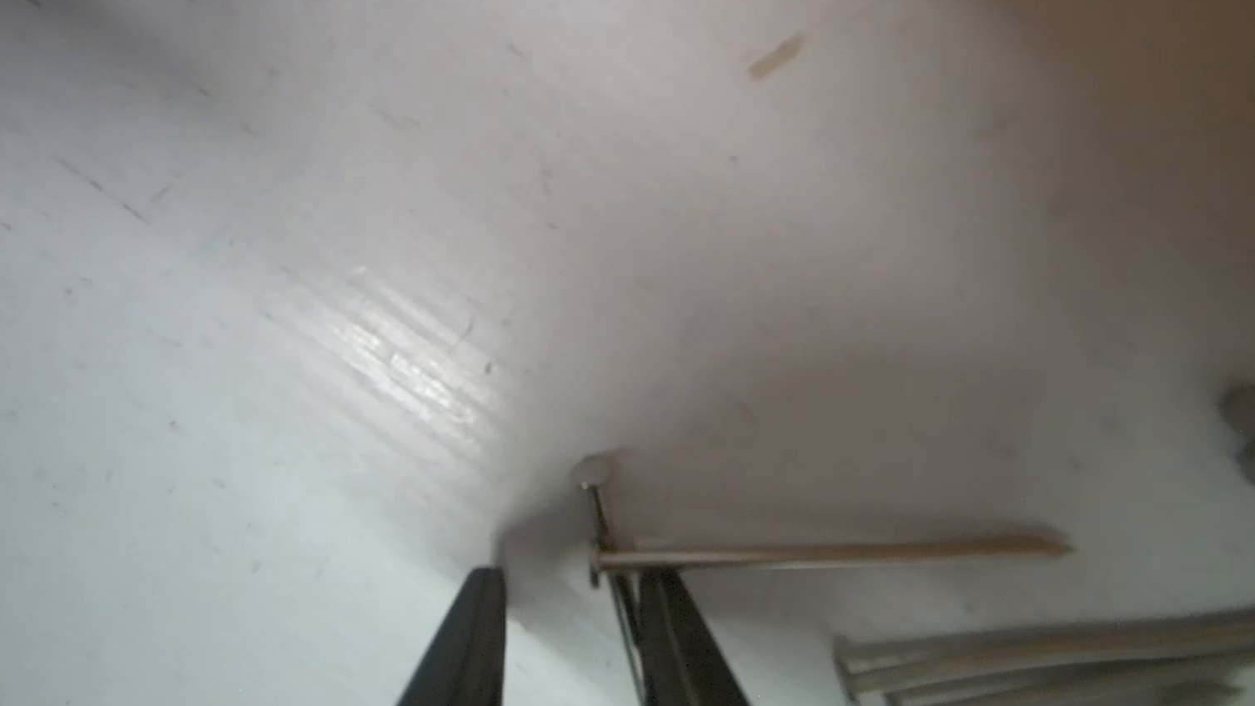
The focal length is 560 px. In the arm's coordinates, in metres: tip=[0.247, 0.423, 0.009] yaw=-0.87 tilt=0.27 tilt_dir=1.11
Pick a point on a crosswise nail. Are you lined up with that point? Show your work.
Crosswise nail: at (833, 553)
Spot straight below the gripper: (571, 597)
Offset right in the image ≈ 0.039 m
Offset up in the image ≈ 0.014 m
Image right, in the arm's axes = (cos(yaw), sin(yaw)) = (cos(-0.87), sin(-0.87)) = (0.645, -0.764)
Image up, in the arm's axes = (-sin(yaw), cos(yaw)) = (0.764, 0.645)
Move = offset right × image right + offset up × image up = 0.039 × (0.645, -0.764) + 0.014 × (0.764, 0.645) = (0.036, -0.021) m
New position = tip + move = (0.247, 0.423) + (0.036, -0.021) = (0.283, 0.402) m
Length of the move = √(0.036² + (-0.021)²) = 0.042 m
Lined up (within 0.02 m)? 0.042 ≥ 0.02, so no
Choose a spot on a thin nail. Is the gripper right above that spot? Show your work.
Thin nail: at (594, 473)
Spot straight below the gripper: (571, 597)
Offset right in the image ≈ 0.004 m
Offset up in the image ≈ 0.024 m
Image right, in the arm's axes = (cos(yaw), sin(yaw)) = (cos(-0.87), sin(-0.87)) = (0.645, -0.764)
Image up, in the arm's axes = (-sin(yaw), cos(yaw)) = (0.764, 0.645)
Move = offset right × image right + offset up × image up = 0.004 × (0.645, -0.764) + 0.024 × (0.764, 0.645) = (0.021, 0.012) m
New position = tip + move = (0.247, 0.423) + (0.021, 0.012) = (0.268, 0.435) m
Length of the move = √(0.021² + 0.012²) = 0.024 m
Lined up (within 0.02 m)? 0.024 ≥ 0.02, so no
